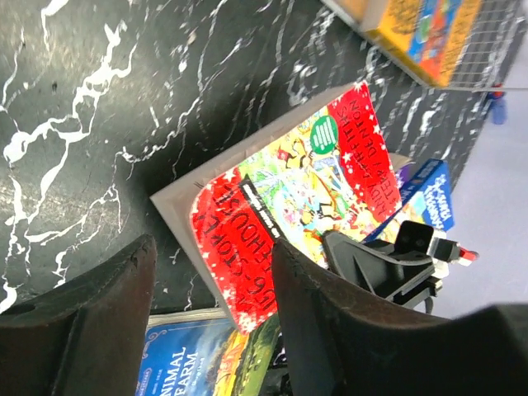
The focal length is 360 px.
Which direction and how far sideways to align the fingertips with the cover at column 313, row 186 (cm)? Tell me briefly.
Around 7.9 cm to the right.
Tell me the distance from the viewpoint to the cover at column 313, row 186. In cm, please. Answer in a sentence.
I'd say 28.8 cm.
